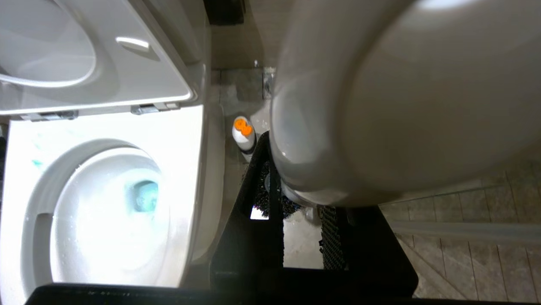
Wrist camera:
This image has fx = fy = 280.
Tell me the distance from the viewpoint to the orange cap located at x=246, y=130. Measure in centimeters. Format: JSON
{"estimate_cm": 69.5}
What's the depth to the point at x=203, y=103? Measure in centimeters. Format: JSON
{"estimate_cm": 56.6}
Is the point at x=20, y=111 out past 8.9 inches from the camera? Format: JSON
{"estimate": true}
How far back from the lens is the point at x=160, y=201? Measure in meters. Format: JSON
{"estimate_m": 0.699}
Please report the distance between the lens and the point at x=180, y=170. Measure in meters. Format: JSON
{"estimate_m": 0.539}
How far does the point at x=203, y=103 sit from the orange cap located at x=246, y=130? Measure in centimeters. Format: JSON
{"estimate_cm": 15.7}
